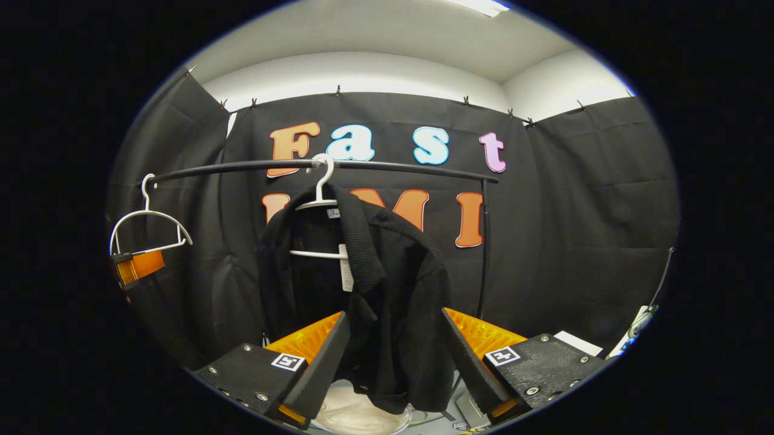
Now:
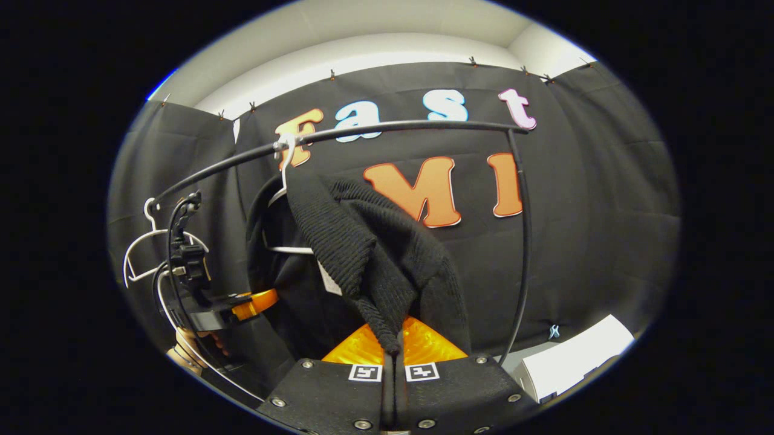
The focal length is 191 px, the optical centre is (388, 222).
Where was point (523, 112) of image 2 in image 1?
[496, 155]
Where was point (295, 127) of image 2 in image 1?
[291, 136]
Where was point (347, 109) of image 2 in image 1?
[344, 130]
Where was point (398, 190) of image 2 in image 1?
hidden
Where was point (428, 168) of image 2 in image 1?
[406, 199]
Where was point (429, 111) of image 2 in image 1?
[416, 146]
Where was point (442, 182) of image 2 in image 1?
[415, 211]
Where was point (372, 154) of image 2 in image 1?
[359, 178]
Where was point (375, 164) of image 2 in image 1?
[360, 188]
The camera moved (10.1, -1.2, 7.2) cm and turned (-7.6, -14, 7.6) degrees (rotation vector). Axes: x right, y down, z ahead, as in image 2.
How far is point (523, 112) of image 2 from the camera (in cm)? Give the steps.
Same point in image 1: (496, 155)
Lens distortion: too large to triangulate
Depth ≈ 65.2 cm
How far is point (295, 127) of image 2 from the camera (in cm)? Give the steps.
Same point in image 1: (291, 136)
Lens distortion: too large to triangulate
Depth ≈ 82.3 cm
